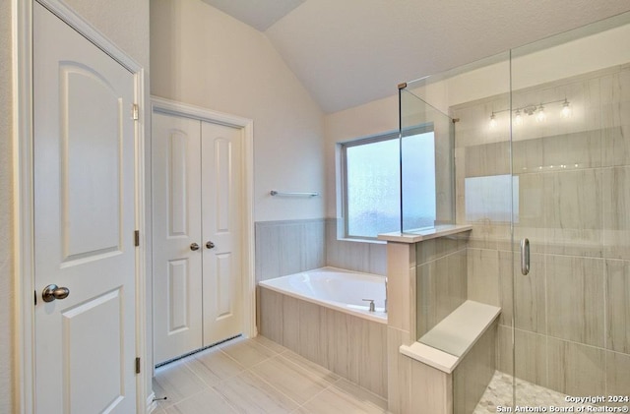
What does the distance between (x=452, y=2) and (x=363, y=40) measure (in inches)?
28.4

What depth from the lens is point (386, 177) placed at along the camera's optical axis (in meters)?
2.98

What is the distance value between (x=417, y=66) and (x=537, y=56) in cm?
84

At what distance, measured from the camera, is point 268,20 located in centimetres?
257

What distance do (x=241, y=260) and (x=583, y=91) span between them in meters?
2.82

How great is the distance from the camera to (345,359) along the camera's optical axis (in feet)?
6.36

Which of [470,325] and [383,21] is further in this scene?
[383,21]

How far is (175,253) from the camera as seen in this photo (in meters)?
2.19

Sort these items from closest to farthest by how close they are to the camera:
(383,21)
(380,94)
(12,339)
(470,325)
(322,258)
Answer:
(12,339) < (470,325) < (383,21) < (380,94) < (322,258)

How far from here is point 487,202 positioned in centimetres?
217

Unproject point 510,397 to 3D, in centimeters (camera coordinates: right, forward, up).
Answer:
(126, 178, -123)

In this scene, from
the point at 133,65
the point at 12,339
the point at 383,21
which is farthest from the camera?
the point at 383,21

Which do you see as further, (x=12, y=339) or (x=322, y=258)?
(x=322, y=258)

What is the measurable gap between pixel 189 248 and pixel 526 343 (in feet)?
8.60

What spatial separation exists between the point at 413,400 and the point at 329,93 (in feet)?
9.24

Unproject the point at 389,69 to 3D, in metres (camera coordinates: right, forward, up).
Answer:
(0.67, 2.52, 1.25)

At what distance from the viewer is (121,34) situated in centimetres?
146

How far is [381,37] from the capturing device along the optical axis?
2.32 meters

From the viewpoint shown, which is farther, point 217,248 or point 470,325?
point 217,248

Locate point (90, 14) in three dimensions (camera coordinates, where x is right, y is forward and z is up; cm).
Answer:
(-102, 125, 87)

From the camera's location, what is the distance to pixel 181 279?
2.22m

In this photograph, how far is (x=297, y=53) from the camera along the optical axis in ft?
9.20

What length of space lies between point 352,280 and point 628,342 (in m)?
1.90
